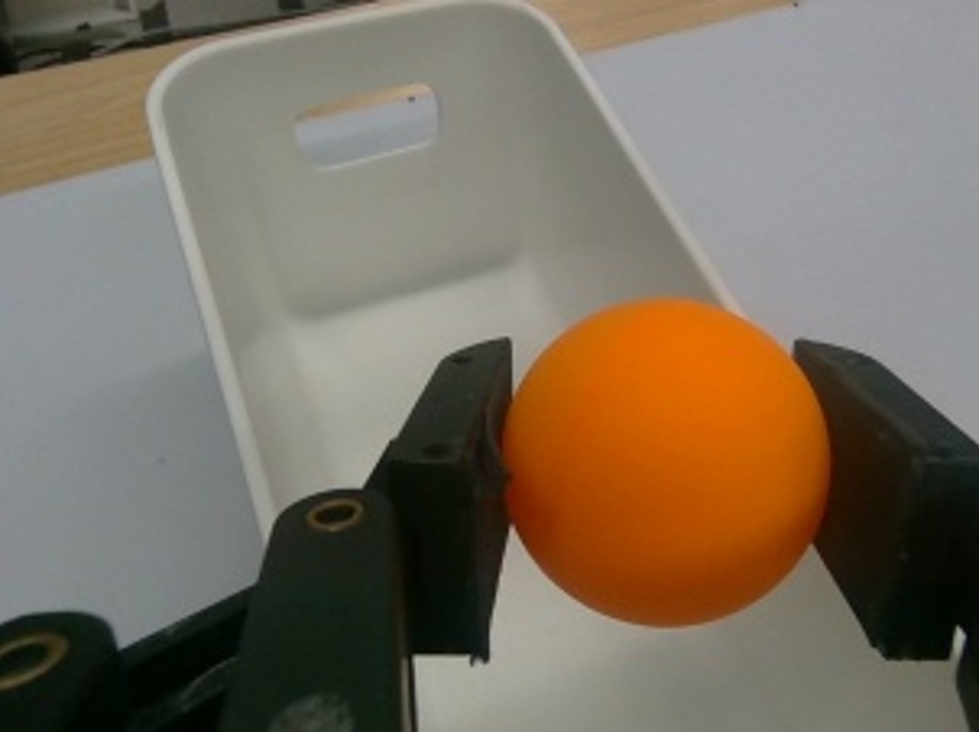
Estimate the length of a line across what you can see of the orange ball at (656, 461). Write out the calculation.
Real size ≈ 4.1 cm
Edges: (507, 461), (828, 461)
Size in the image = 828 - 507 = 321 px
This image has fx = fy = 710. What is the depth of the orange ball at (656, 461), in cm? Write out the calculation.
Distance from the camera = focal length × real size / size in the image = 710 × 4.1 / 321 = 9.1 cm
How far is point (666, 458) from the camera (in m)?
0.082
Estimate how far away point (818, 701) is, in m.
0.198
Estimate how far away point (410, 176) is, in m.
0.220
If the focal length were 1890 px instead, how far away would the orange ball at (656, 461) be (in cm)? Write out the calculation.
Distance from the camera = focal length × real size / size in the image = 1890 × 4.1 / 321 = 24.1 cm
